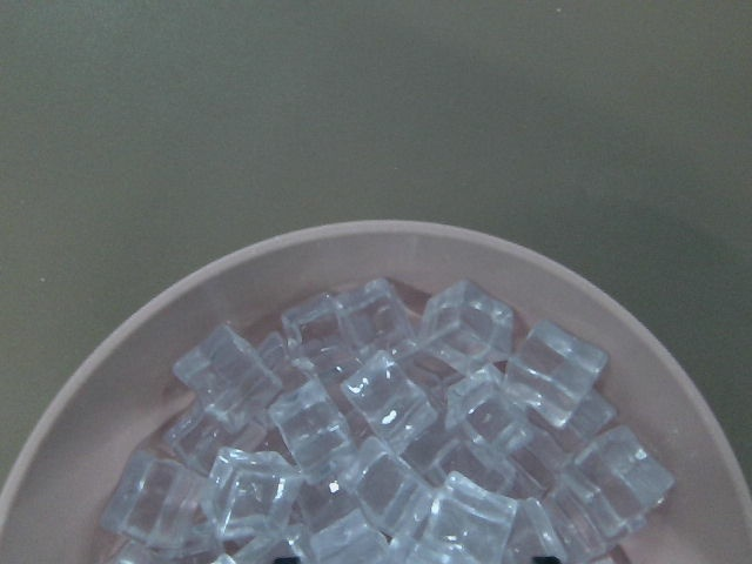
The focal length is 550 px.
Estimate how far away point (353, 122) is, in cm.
26.0
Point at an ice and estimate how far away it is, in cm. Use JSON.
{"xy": [252, 494], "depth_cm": 17.5}
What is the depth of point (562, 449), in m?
0.180
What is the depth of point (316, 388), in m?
0.183
